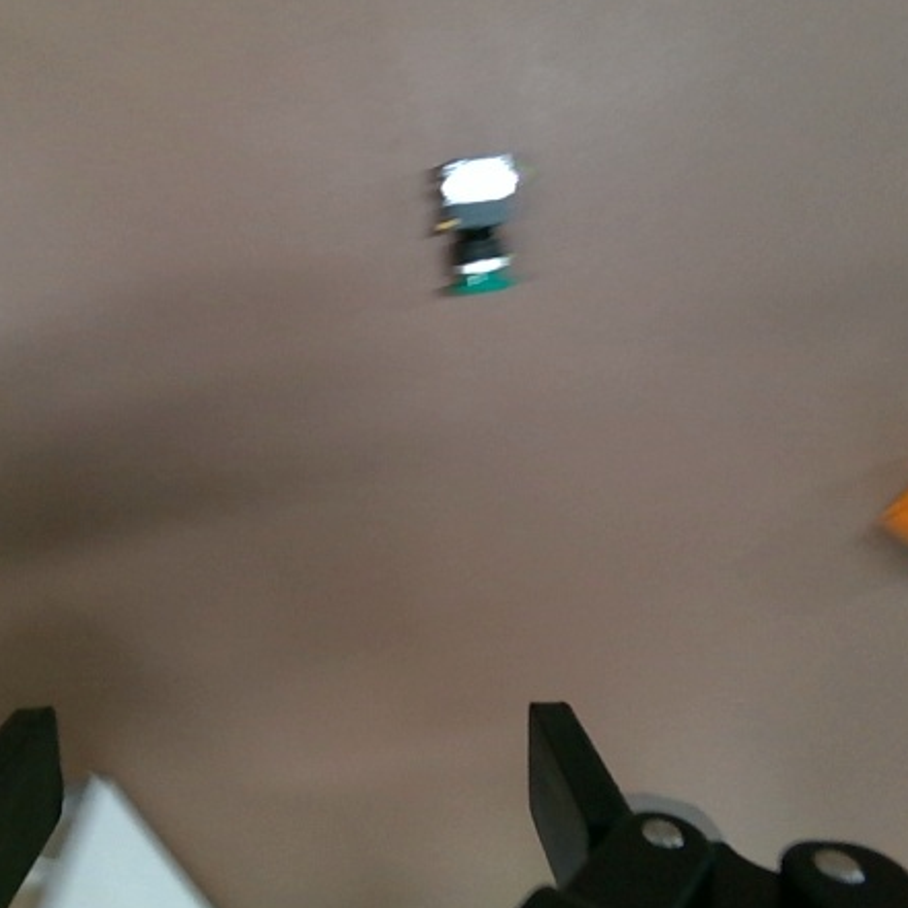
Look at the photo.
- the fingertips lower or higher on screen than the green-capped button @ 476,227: lower
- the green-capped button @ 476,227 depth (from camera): 18.6 inches
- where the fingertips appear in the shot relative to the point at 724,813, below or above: above
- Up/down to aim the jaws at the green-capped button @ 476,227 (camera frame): up
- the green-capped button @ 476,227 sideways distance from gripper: 3.6 inches to the right
